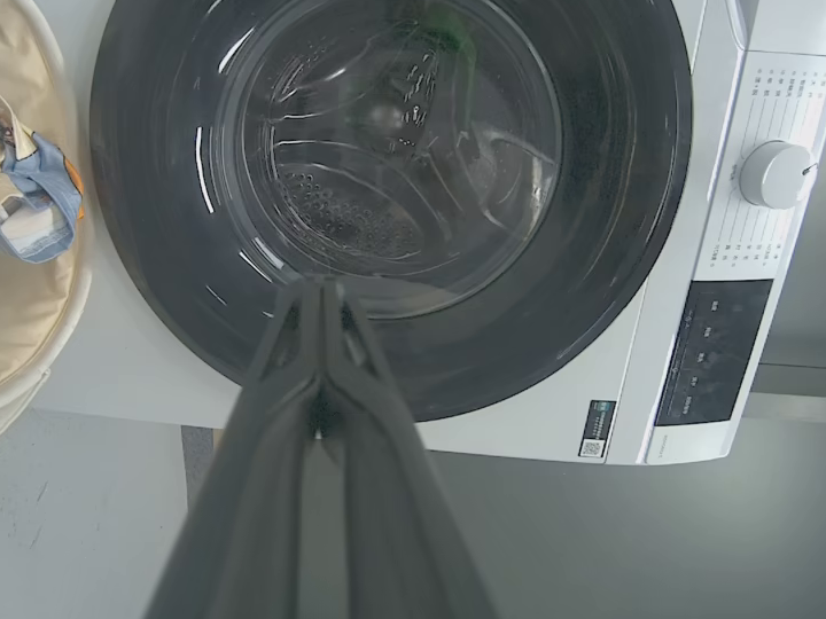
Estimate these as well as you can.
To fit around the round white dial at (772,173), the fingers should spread 5.0 centimetres.
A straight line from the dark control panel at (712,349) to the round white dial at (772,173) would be 16.5 centimetres long.
